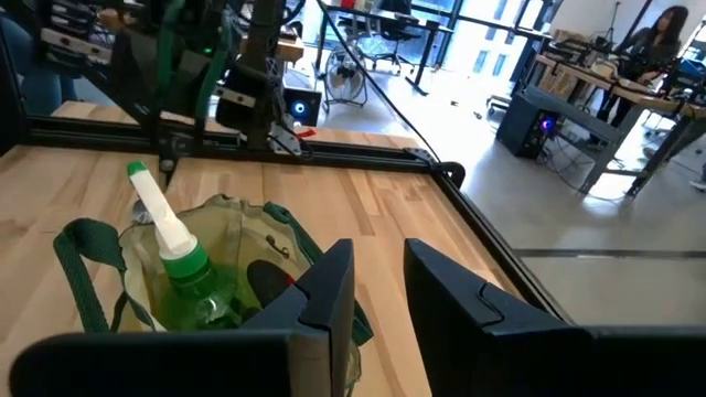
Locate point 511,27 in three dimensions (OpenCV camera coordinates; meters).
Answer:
(1.843, -1.956, 4.108)

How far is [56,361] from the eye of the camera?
3.4 cm

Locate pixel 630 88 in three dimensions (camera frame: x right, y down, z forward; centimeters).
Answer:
(200.4, -77.5, 255.2)

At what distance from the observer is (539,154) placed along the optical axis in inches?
128.62

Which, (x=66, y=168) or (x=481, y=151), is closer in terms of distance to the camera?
(x=66, y=168)

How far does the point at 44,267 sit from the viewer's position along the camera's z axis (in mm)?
380

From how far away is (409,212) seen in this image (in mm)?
624

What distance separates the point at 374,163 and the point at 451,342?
2.148 feet

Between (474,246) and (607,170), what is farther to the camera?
(607,170)

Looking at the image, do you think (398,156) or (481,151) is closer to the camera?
(398,156)

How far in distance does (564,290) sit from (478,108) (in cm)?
269.6

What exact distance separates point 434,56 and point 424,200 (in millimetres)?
4416

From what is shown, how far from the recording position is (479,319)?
6.3 centimetres

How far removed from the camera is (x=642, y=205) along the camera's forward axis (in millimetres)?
2971

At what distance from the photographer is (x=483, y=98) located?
4288mm

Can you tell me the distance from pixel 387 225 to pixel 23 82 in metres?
0.61

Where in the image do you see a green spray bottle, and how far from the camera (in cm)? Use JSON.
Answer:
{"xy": [181, 265], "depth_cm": 25.1}

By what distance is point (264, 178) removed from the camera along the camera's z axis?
61.7 centimetres
